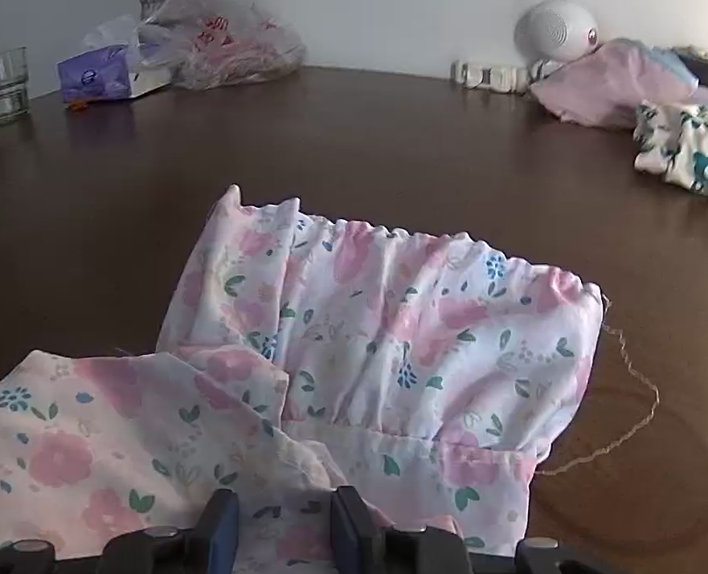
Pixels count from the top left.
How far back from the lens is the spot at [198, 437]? 15.0 centimetres
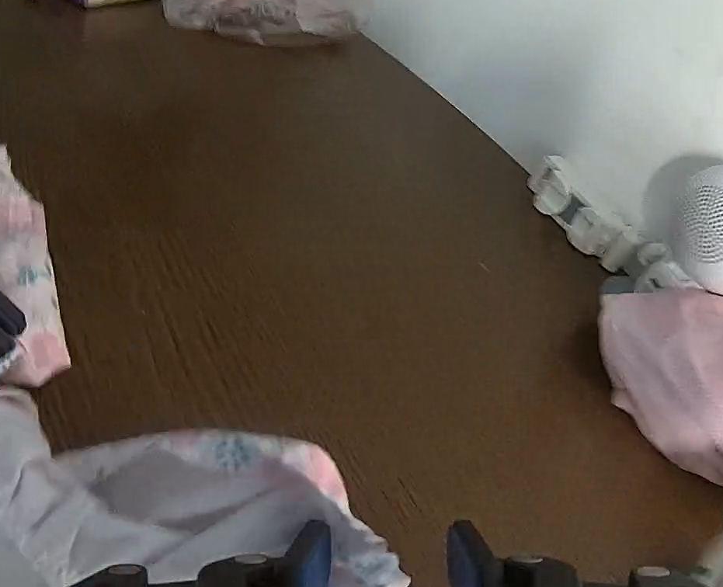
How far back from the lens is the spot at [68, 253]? 25.0 centimetres
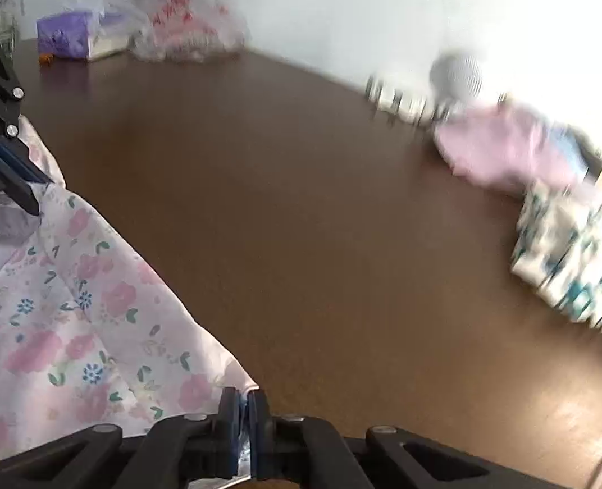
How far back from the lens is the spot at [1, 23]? 52.9 centimetres
